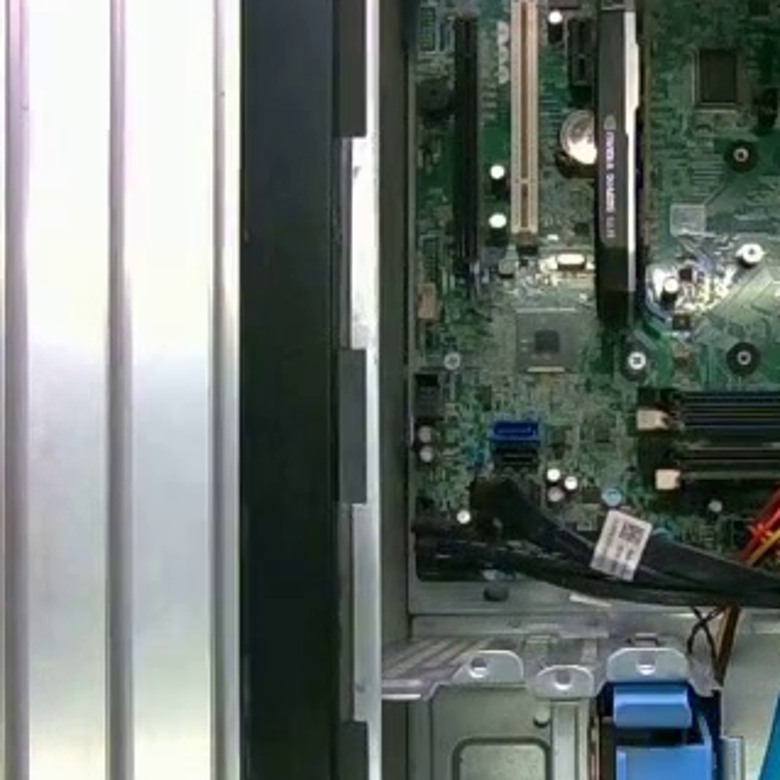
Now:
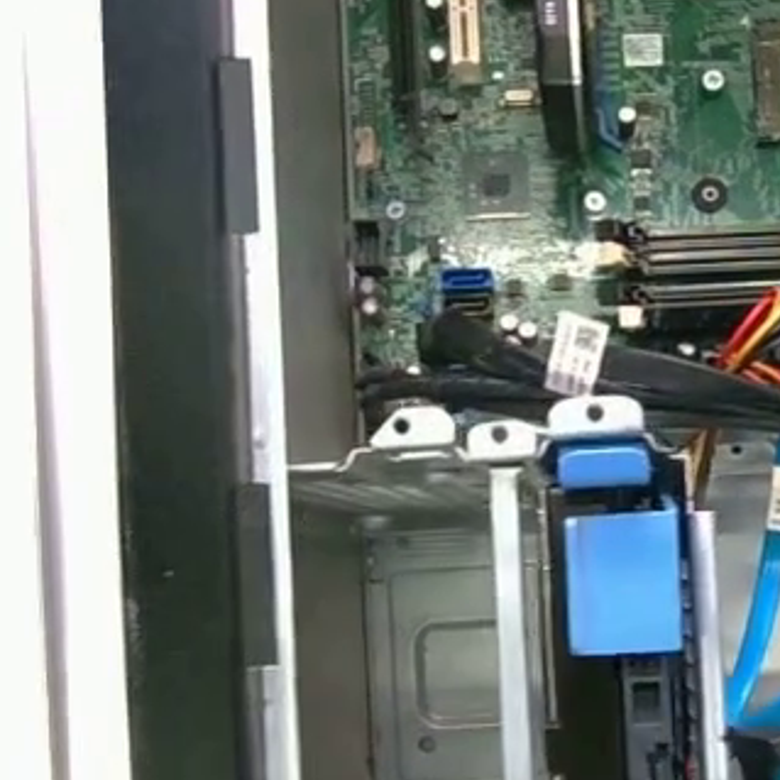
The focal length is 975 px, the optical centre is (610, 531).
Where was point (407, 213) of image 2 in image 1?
[462, 364]
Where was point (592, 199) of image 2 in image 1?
[635, 358]
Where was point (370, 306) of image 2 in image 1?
[427, 454]
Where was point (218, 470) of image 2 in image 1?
[324, 709]
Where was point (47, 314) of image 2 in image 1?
[124, 433]
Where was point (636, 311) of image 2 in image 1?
[672, 475]
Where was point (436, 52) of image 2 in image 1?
[497, 219]
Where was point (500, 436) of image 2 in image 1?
[562, 679]
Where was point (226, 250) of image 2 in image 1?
[338, 519]
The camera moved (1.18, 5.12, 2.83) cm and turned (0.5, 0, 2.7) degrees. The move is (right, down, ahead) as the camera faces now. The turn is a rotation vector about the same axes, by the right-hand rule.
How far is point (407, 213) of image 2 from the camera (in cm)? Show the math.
Match in image 1: (462, 364)
Lens distortion: small
With the camera's turn undone = (462, 364) rotated by (-0.5, 0, -2.7) degrees = (455, 380)
Disparity in y = 380 − 213 = 167 px
Pixels from centre = 380 − 531 = -151 px
Depth = (focal length × move down − pixels from centre × move ahead) / disparity = (975 × 5.12 − (-151) × 2.83) / 167 = (4992 − (-427.33)) / 167 = 5419.33 / 167 = 32.5 cm
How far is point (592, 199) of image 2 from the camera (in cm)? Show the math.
Match in image 1: (635, 358)
Lens distortion: small
With the camera's turn undone = (635, 358) rotated by (-0.5, 0, -2.7) degrees = (627, 366)
Disparity in y = 366 − 199 = 167 px
Pixels from centre = 366 − 531 = -165 px
Depth = (focal length × move down − pixels from centre × move ahead) / disparity = (975 × 5.12 − (-165) × 2.83) / 167 = (4992 − (-466.95)) / 167 = 5458.95 / 167 = 32.7 cm
